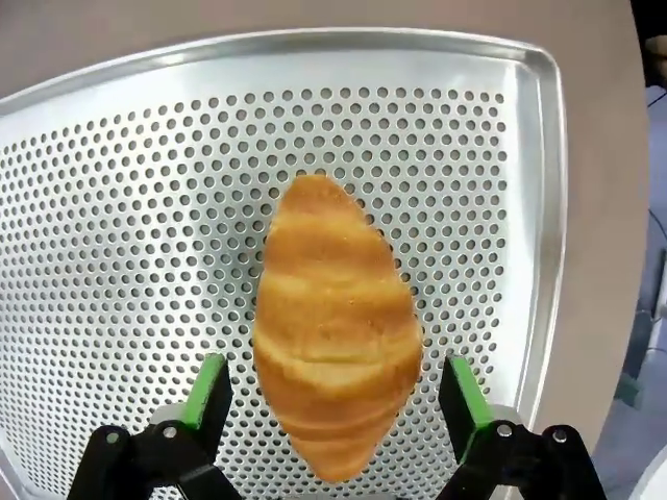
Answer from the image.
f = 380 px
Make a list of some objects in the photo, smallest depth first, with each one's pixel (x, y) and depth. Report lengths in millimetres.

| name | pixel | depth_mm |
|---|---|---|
| golden bread roll | [338, 341] | 127 |
| perforated metal tray | [139, 195] | 158 |

